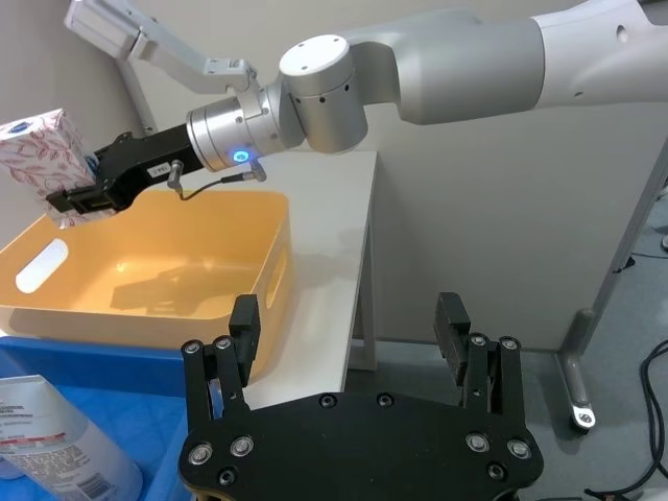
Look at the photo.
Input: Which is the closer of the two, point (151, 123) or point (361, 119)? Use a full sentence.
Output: Of point (151, 123) and point (361, 119), the camera is closer to point (361, 119).
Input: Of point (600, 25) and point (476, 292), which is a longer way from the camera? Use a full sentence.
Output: Comparing point (476, 292) and point (600, 25), the more distant object is point (476, 292).
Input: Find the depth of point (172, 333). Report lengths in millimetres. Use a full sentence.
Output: Measured from the camera, point (172, 333) is 358 mm away.
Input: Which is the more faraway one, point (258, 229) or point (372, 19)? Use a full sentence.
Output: Between point (258, 229) and point (372, 19), the object deeper in the scene is point (372, 19).
